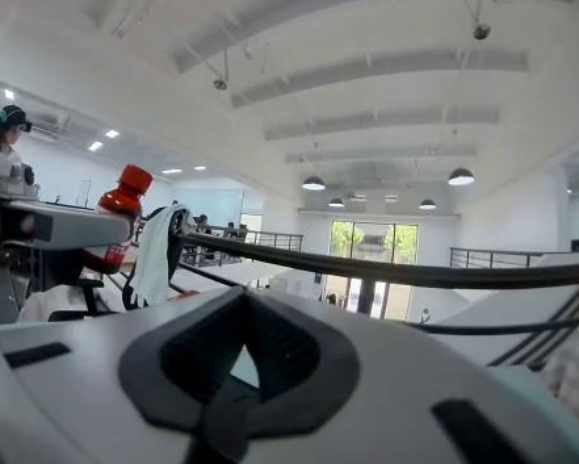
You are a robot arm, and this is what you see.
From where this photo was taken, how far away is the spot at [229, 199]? 557.7 centimeters or so.
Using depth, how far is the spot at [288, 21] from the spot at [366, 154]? Looks like 393.0 centimeters.
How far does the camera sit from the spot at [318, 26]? Close to 179.8 centimeters.
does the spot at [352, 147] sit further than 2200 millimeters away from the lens yes
